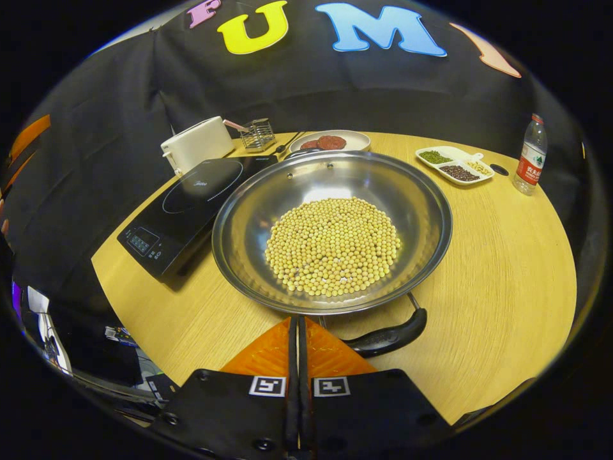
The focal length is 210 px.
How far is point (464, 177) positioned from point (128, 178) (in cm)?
149.2

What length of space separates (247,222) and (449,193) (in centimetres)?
35.7

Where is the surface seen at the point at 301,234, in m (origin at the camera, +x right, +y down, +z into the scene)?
(-0.007, 0.007, 0.273)

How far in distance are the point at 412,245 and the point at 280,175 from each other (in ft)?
0.716

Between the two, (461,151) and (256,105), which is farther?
(256,105)

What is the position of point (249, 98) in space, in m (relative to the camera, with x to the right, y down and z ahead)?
(-0.221, -0.598, 0.640)

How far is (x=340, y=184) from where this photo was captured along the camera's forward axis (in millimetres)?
310

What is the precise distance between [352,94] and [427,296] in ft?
2.226

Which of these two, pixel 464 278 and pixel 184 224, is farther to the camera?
pixel 184 224

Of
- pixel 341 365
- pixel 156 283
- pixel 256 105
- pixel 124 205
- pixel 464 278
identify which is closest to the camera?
pixel 341 365

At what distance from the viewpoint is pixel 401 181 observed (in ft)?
0.823

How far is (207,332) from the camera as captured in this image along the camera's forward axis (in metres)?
0.201

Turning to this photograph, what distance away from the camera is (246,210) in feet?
0.893

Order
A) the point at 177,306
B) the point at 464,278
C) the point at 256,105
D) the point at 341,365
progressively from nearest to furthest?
the point at 341,365 → the point at 464,278 → the point at 177,306 → the point at 256,105

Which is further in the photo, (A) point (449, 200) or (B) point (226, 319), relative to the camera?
(A) point (449, 200)

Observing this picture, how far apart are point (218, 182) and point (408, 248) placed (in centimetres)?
36.4

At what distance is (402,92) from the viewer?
45.2cm

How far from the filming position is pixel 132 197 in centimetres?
87.9

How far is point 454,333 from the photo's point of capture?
147 millimetres

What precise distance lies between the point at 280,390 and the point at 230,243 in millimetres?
197

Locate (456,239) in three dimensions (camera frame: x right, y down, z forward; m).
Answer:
(0.216, 0.013, 0.237)

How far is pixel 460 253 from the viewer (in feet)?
0.715

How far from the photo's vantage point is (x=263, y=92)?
0.607m
